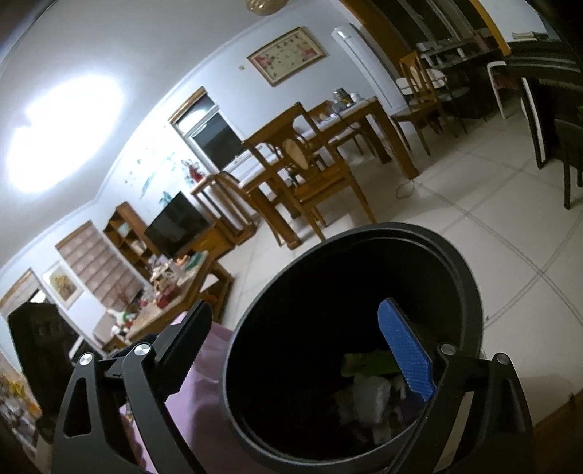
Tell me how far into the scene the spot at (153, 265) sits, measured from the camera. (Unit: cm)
~391.3 cm
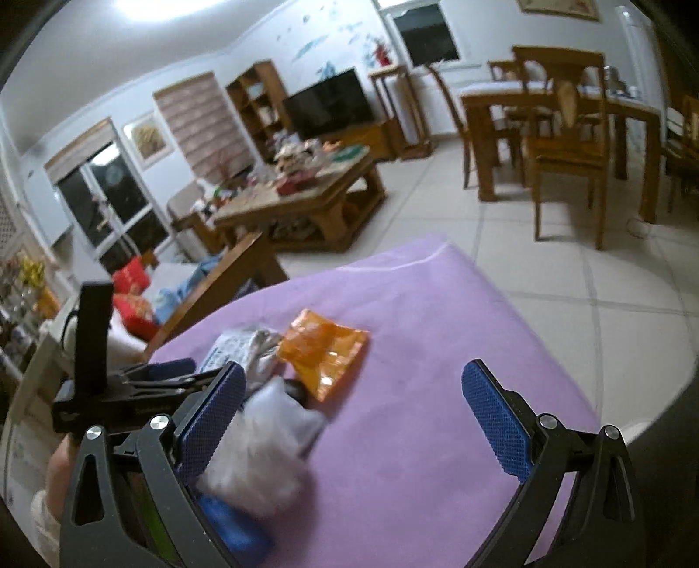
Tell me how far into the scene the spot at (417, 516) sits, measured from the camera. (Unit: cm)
~12.0 cm
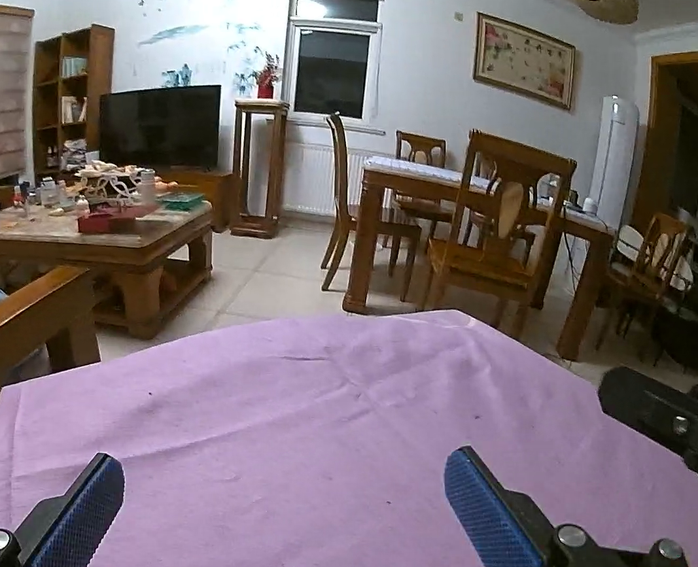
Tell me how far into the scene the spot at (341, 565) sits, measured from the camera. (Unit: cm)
~16.7 cm
